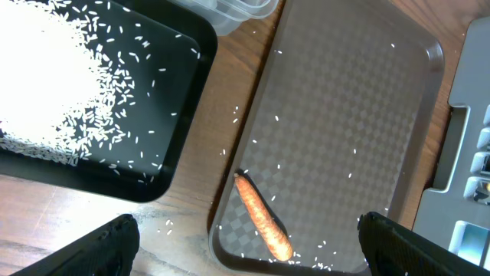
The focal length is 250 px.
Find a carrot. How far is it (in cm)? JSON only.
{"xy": [272, 234], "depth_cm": 29.9}
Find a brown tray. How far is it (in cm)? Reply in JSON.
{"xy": [349, 85], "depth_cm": 35.2}
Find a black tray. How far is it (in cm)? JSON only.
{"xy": [167, 20], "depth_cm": 25.4}
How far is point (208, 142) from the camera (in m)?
0.290
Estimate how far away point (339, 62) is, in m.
0.344
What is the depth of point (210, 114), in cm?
28.9
